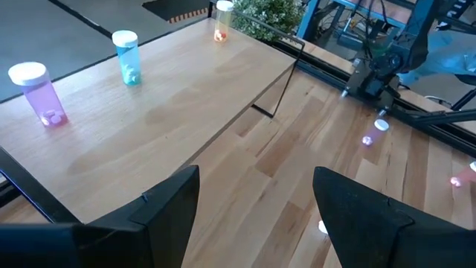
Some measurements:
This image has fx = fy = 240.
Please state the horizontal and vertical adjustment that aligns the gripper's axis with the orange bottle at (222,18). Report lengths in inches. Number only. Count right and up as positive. -1.6, 4.1
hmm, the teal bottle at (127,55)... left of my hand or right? left
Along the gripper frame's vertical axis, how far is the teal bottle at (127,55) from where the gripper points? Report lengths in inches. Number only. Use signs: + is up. 1.9
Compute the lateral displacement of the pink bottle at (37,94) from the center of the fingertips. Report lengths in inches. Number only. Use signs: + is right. -7.7
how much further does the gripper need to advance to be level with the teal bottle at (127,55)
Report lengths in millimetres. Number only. 201
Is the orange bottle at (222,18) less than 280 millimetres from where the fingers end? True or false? false
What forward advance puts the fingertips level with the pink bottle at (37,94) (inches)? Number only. 4.8
